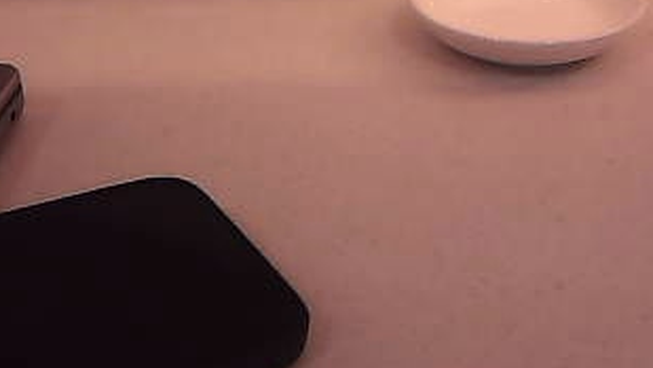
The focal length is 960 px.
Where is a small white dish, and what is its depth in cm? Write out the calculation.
Position in the image: (504, 7)
Opposite edges: (413, 8), (645, 8)
Apparent span = 645 - 413 = 232 px
Actual span ≈ 10.0 cm
Distance from the camera = focal length × actual span / apparent span = 960 × 10.0 / 232 = 41.4 cm
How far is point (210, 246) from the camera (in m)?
0.28
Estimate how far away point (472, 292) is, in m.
0.28
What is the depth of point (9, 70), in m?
0.36
